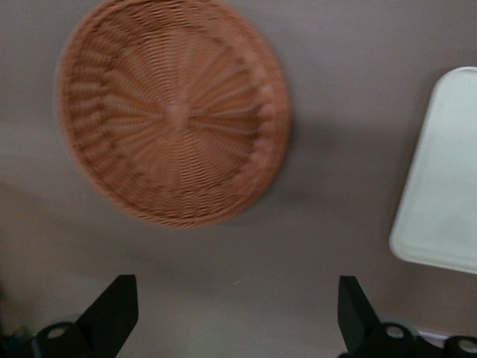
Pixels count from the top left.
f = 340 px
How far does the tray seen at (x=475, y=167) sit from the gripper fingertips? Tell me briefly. The gap between the jaw tips and the tray seen at (x=475, y=167) is about 0.40 m.
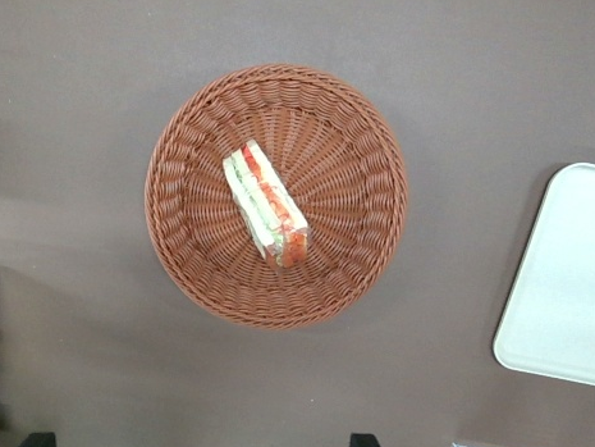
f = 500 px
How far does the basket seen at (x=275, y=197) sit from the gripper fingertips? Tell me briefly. The gap between the jaw tips and the basket seen at (x=275, y=197) is about 0.37 m.
